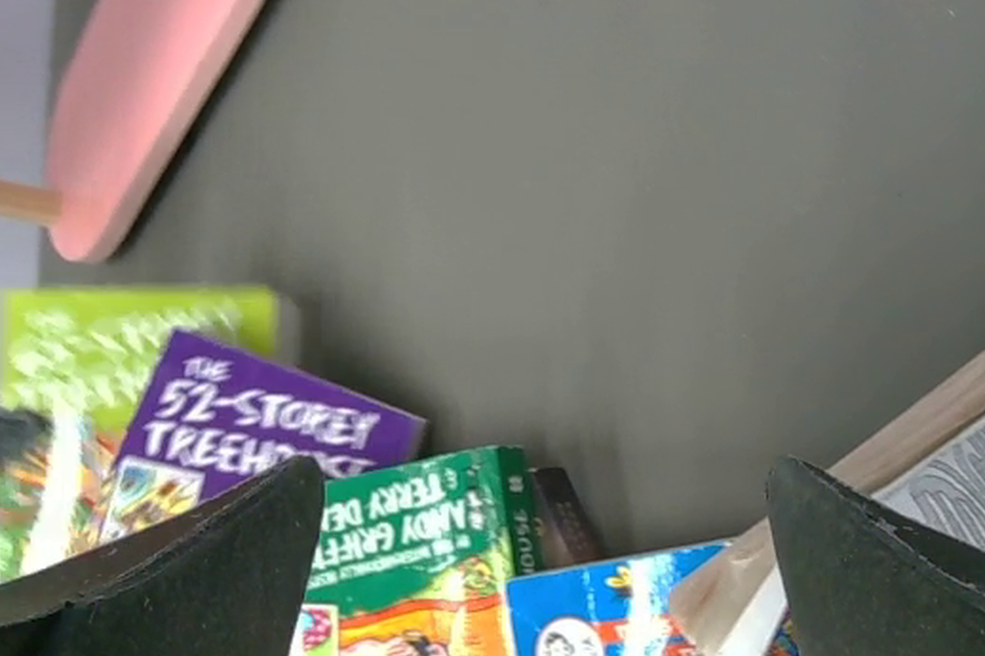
Hooking the green book at pixel (78, 345) and towing it rightward across the picture would take it which way, away from the centre or toward the centre? toward the centre
Which half of the photo, left or right, would you crop off to keep the purple book at pixel (223, 411)? right
Turned upside down, would this picture show the purple book at pixel (223, 411) on the gripper's right? yes
Which side of the green book at pixel (78, 345) is its far side from the gripper, right or left, as the camera sees it? left
